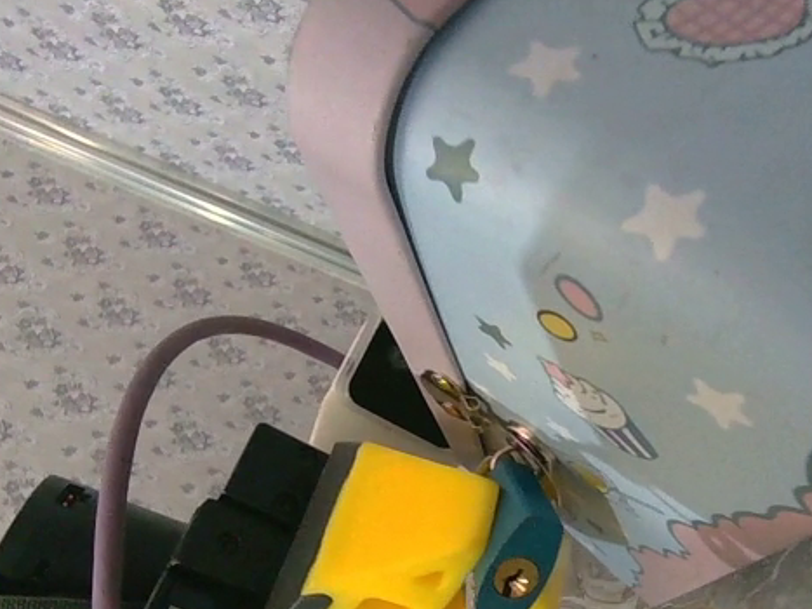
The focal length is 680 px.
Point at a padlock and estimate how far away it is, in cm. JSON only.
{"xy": [517, 535], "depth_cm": 12.2}
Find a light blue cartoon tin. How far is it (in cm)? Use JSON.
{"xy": [722, 246], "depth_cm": 6.5}
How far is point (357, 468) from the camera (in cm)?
13.9
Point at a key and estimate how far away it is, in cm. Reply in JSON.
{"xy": [470, 597], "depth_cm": 12.5}
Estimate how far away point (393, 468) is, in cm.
13.7
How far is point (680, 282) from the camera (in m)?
0.068
